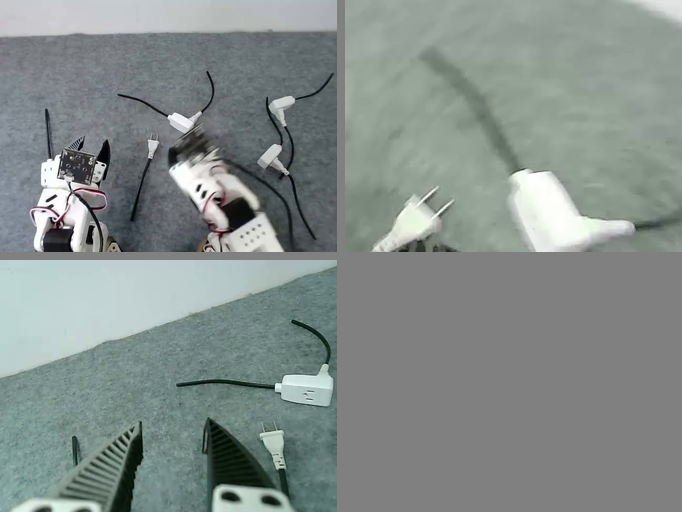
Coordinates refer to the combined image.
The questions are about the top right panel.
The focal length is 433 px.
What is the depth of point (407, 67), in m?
0.313
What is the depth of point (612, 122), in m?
0.311
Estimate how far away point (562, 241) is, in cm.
22.3
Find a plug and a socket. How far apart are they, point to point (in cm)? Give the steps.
Plug: pixel (414, 220), depth ≈ 24.6 cm
Socket: pixel (551, 218), depth ≈ 23.0 cm
Gap in the image plane ≈ 7.4 cm
Depth gap = 24.6 - 23.0 = 1.6 cm
Total distance = √(gap in the image plane² + depth gap²) = √(7.4² + 1.6²) = 7.6 cm
